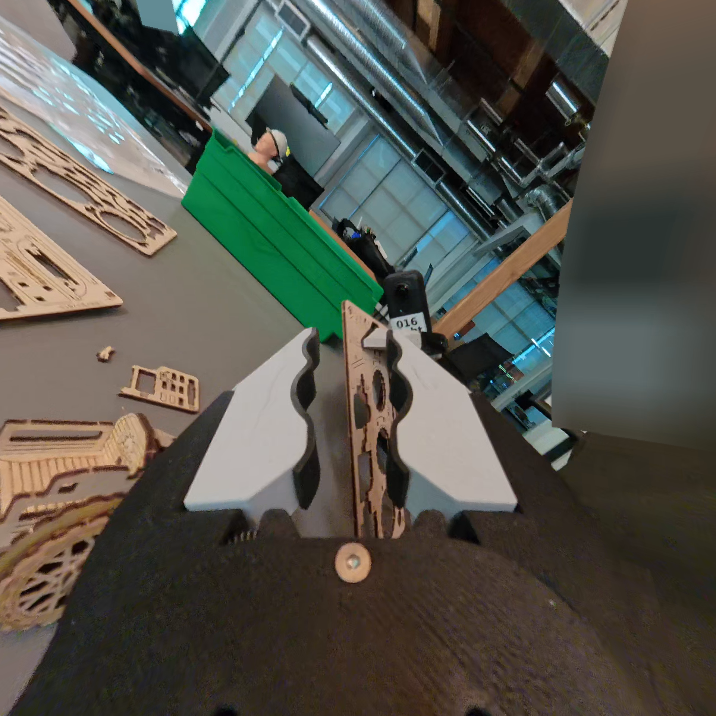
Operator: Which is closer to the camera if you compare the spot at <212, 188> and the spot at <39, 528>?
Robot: The spot at <39, 528>
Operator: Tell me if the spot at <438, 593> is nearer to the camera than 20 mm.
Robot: No
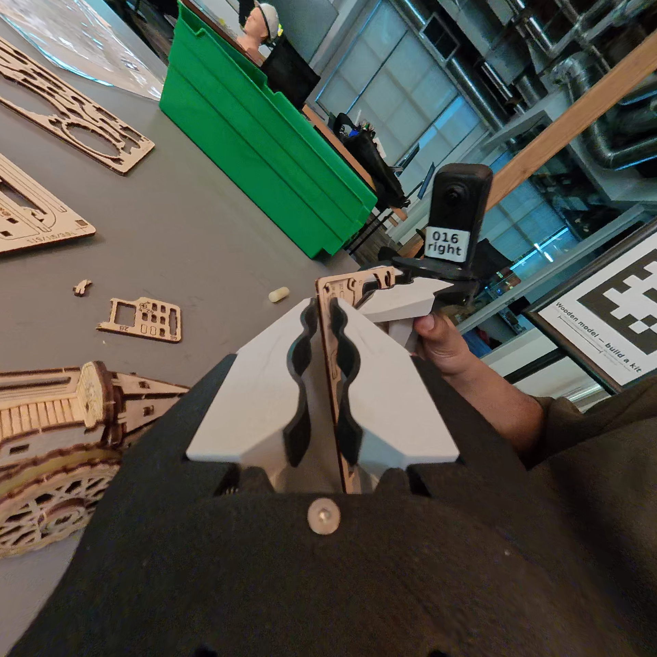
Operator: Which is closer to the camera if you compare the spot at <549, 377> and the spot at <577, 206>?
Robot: The spot at <549, 377>
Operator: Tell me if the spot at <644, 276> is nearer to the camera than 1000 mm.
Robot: Yes
